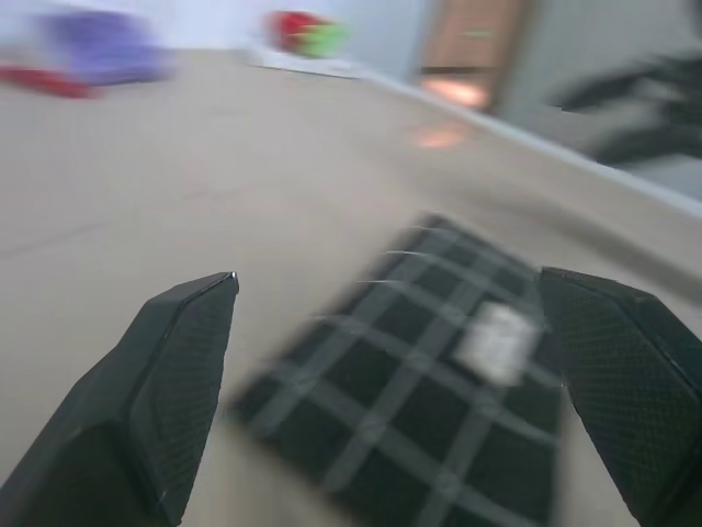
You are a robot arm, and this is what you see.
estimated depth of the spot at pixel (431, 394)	19.6 cm
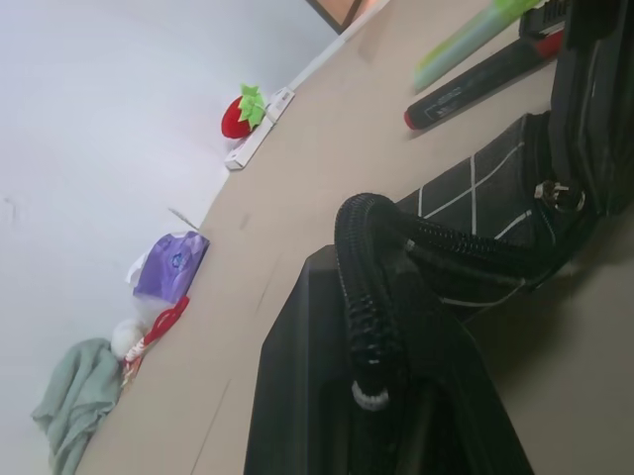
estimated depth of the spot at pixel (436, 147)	24.9 cm
